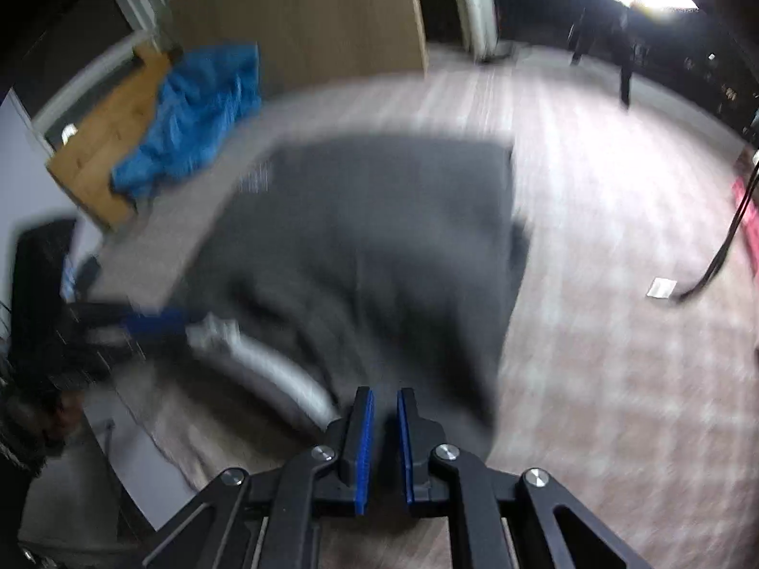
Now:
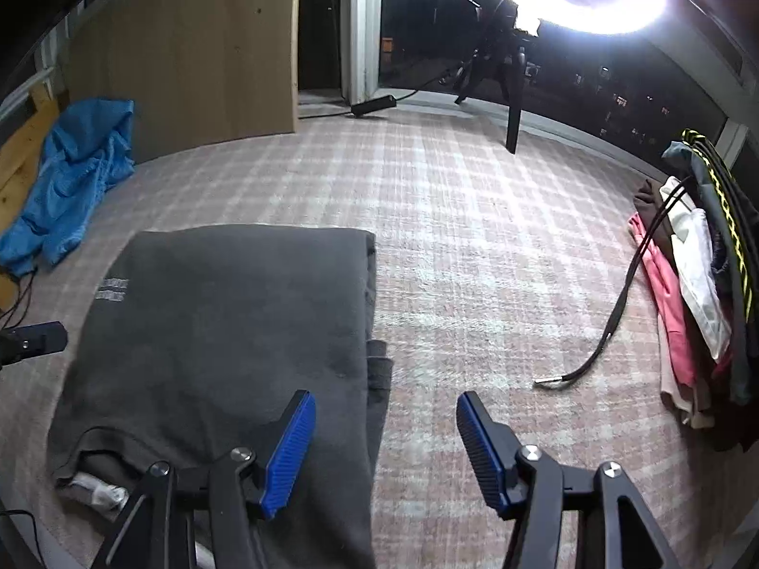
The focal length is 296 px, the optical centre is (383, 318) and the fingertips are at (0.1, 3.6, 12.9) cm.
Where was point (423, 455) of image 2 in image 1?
[550, 327]
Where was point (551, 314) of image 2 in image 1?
[662, 243]
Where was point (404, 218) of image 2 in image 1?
[534, 150]
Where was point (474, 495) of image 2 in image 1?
[593, 376]
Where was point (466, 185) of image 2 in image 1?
[587, 131]
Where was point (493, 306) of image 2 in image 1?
[612, 225]
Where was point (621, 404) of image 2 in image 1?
[721, 340]
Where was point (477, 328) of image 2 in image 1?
[599, 238]
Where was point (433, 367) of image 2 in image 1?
[561, 261]
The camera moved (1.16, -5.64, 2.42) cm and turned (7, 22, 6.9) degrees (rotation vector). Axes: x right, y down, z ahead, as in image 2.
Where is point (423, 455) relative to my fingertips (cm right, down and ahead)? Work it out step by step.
Same point in image 1: (550, 327)
Lens distortion: too large to triangulate
Depth ≈ 15.4 cm
Right of the camera ≈ 2.2 cm
Down from the camera ≈ 7.7 cm
Offset = (right, down, depth) − fingertips = (2.2, 7.7, 15.4) − (0.1, 3.6, 12.9) = (2.1, 4.1, 2.5) cm
Would closing now pinch that exact spot? no
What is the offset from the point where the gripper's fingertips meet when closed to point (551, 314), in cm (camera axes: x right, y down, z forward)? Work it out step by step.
Same point in image 1: (662, 243)
Lens distortion: too large to triangulate
Depth ≈ 20.4 cm
Right of the camera ≈ 13.0 cm
Down from the camera ≈ -0.3 cm
Offset = (right, down, depth) − fingertips = (13.0, -0.3, 20.4) − (0.1, 3.6, 12.9) = (12.9, -3.9, 7.5) cm
Would closing now pinch that exact spot? no
